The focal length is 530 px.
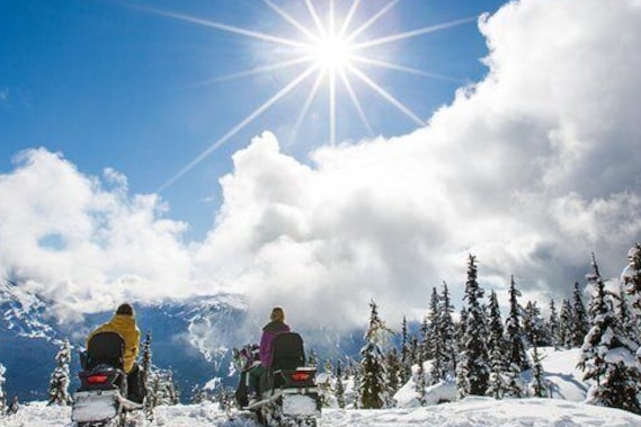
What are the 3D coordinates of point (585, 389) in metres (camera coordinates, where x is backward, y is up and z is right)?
(-63.90, -19.92, 29.68)

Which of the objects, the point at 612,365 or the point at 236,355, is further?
the point at 612,365

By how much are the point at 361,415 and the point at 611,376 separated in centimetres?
2446

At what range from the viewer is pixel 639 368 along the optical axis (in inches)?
1128

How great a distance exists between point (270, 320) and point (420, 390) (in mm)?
60649

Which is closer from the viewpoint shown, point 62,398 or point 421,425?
point 421,425

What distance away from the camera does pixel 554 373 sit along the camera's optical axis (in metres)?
68.5

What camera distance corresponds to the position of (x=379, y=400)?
45132 mm

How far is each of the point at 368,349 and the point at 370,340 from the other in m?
0.87

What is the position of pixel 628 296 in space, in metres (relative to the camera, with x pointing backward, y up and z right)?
(-29.42, -4.33, 15.85)

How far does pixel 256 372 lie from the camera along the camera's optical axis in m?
12.6

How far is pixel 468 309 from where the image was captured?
4644 cm

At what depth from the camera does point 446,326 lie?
76045 mm

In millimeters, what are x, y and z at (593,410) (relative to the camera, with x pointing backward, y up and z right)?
(-10282, -3587, 4907)

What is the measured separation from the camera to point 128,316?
453 inches

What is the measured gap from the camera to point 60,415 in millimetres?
12202

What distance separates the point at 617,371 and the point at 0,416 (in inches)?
1195

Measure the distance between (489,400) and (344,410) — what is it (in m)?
3.25

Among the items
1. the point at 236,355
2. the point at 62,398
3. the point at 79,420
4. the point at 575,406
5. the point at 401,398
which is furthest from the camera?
the point at 401,398

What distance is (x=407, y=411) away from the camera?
11.5 m

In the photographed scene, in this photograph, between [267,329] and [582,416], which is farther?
[267,329]

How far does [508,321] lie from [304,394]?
4665cm

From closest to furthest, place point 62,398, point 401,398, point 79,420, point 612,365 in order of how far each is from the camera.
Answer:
point 79,420 < point 612,365 < point 62,398 < point 401,398
